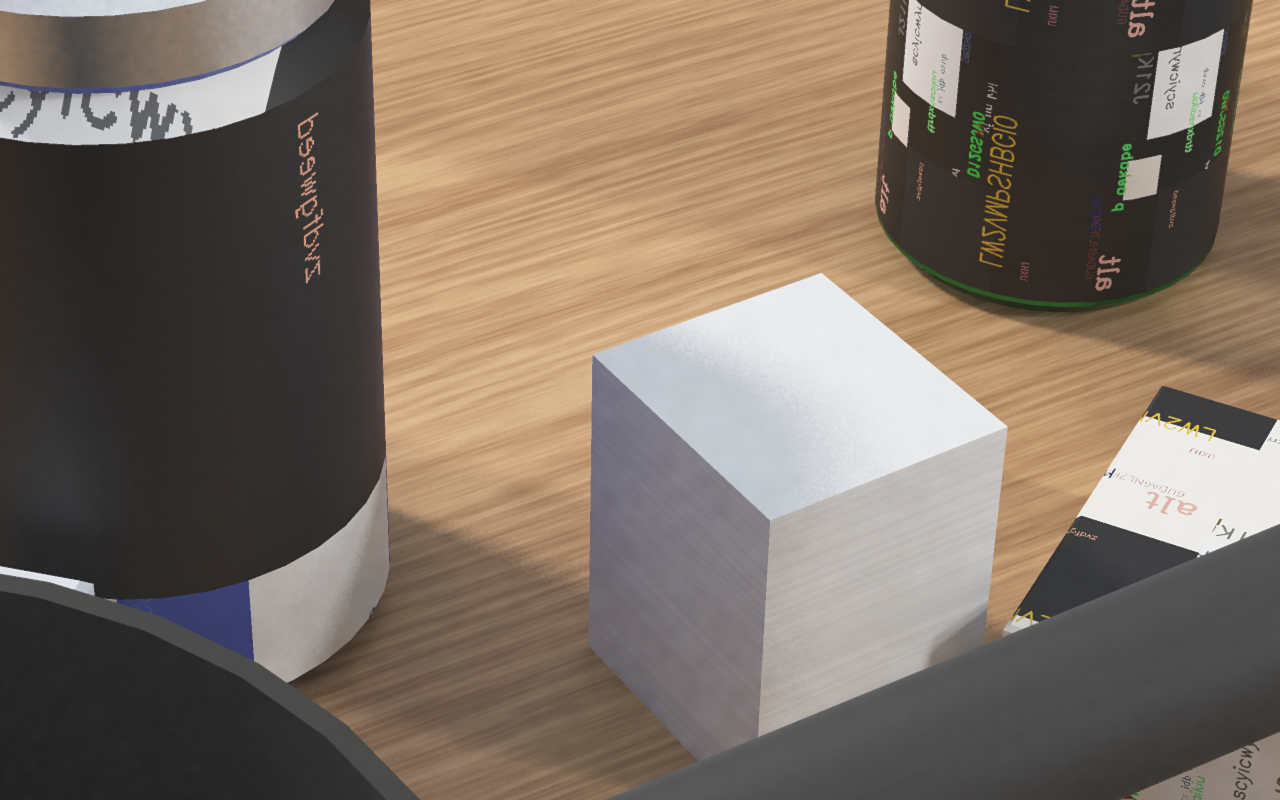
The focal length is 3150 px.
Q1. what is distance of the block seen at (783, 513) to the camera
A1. Depth: 44.5 cm.

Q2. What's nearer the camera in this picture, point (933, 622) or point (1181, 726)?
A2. The nearer one is point (1181, 726).

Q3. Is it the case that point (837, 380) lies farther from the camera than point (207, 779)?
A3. Yes

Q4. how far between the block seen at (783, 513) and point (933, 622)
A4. About 4.4 cm apart.

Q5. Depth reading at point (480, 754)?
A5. Somewhere near 48.8 cm.

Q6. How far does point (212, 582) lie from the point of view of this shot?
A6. It's 47.2 cm away.

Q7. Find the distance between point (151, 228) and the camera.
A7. Point (151, 228) sits about 43.3 cm away.

